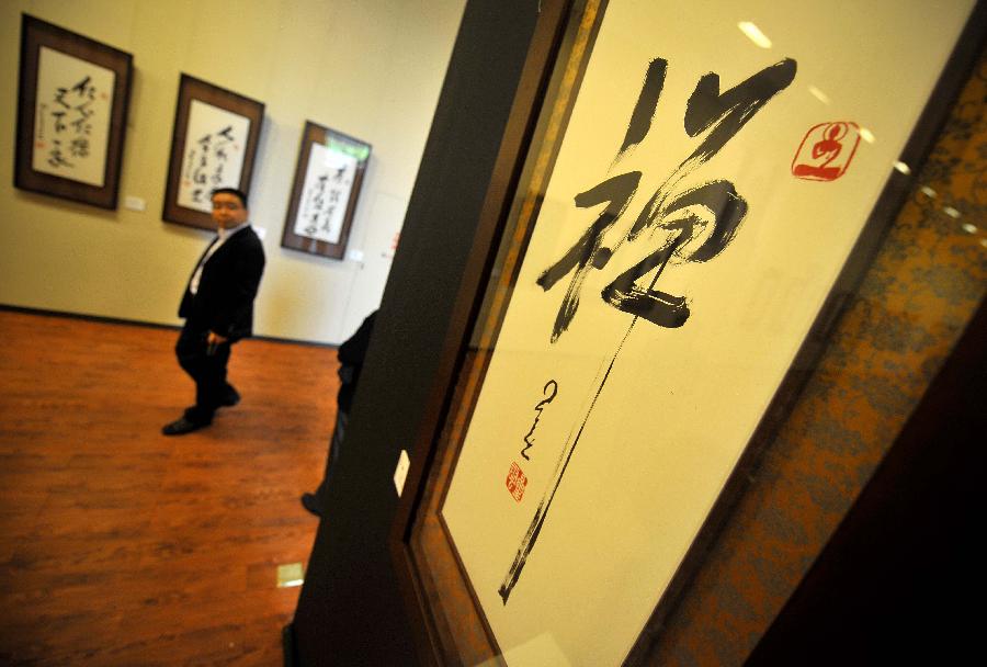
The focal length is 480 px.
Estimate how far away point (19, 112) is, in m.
3.691
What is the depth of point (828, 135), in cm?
88.9
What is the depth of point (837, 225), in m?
0.881
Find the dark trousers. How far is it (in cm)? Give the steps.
Pixel: (203, 372)
Opposite edges: (194, 326), (212, 420)
Span in pixels = sqrt((212 - 194)**2 + (420 - 326)**2) = 96 px
Physical span ~ 69.3 cm
Distance = focal length * physical span / span in pixels = 480 * 69.3 / 96 = 346.5 cm
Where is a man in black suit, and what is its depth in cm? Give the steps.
Pixel: (218, 308)
Opposite edges: (194, 429), (240, 192)
Span in pixels = sqrt((240 - 194)**2 + (429 - 192)**2) = 241 px
Physical span ~ 165.9 cm
Distance = focal length * physical span / span in pixels = 480 * 165.9 / 241 = 330.4 cm
